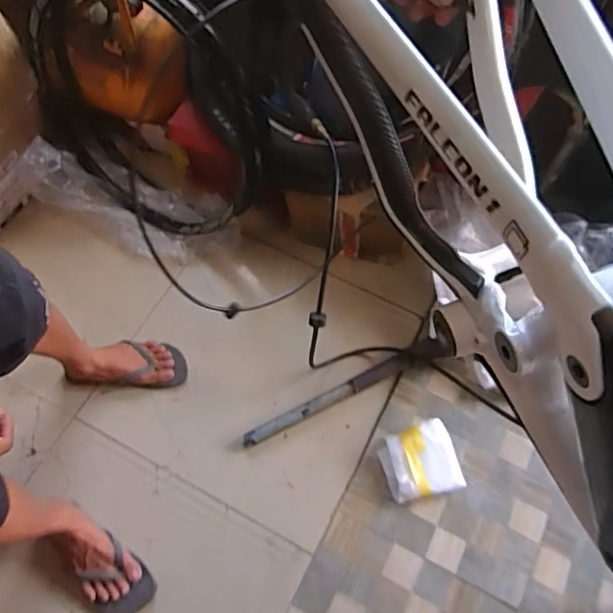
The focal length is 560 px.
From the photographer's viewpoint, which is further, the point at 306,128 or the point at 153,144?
the point at 153,144

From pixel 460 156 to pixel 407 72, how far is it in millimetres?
68

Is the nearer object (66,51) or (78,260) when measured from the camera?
(66,51)

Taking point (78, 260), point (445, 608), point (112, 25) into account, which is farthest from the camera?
point (78, 260)

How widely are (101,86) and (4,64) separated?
22.3 cm

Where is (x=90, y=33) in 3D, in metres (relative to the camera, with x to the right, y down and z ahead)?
(-0.494, -0.623, 1.274)

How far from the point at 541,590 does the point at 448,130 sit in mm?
1082

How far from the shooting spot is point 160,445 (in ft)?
3.98

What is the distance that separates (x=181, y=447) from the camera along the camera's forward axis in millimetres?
1212

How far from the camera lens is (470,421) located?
1.25m

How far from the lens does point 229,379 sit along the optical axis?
129.8 cm

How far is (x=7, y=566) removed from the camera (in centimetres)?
108.3

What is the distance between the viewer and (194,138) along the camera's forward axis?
1369 millimetres

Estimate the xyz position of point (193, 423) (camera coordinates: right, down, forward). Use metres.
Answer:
(-0.251, 0.260, 1.239)

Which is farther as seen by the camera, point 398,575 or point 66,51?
point 66,51

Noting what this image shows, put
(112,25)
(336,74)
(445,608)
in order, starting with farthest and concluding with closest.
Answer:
(112,25) → (445,608) → (336,74)

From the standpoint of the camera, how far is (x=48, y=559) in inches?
42.38

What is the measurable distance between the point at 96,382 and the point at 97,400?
0.04 metres

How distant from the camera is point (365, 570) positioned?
1.11 m

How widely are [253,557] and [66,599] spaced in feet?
1.19

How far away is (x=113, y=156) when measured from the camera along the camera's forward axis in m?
1.46

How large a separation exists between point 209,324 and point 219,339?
0.165ft

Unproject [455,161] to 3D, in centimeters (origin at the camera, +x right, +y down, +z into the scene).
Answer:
(9.0, -8.8, 33.9)
